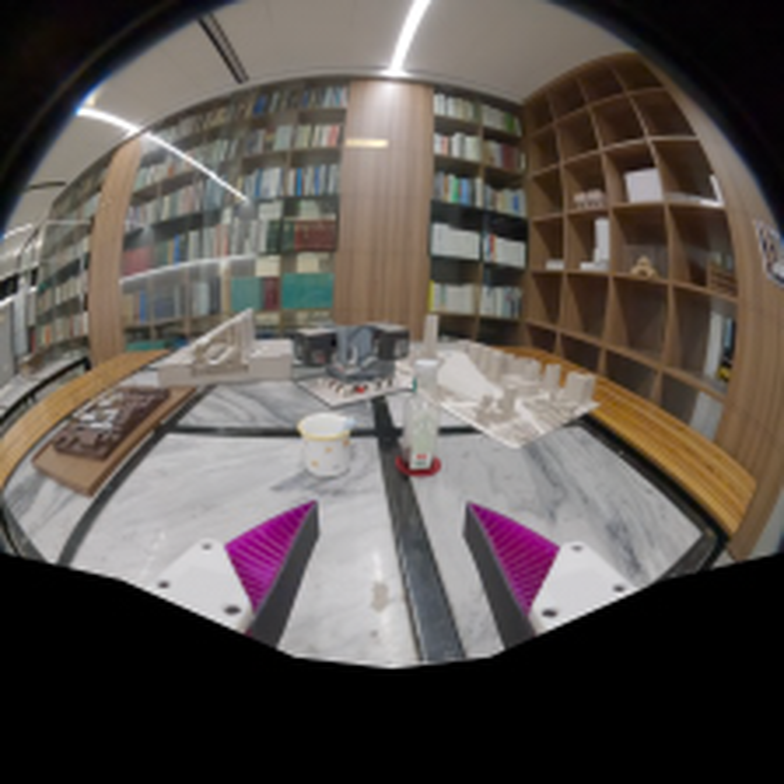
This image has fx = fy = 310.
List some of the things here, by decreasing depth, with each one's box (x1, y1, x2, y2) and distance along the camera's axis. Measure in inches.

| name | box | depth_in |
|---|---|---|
| wooden shelf | [528, 276, 564, 326] | 102.1 |
| wooden shelf | [560, 332, 602, 371] | 89.9 |
| wooden shelf | [528, 172, 564, 217] | 85.0 |
| wooden shelf | [560, 276, 609, 340] | 83.4 |
| wooden shelf | [606, 346, 658, 399] | 74.2 |
| wooden shelf | [606, 280, 668, 360] | 71.5 |
| white architectural model | [158, 312, 294, 385] | 39.2 |
| white architectural model | [438, 340, 595, 448] | 37.0 |
| clear glass bottle | [402, 360, 441, 472] | 20.8 |
| white mug | [298, 413, 354, 476] | 19.8 |

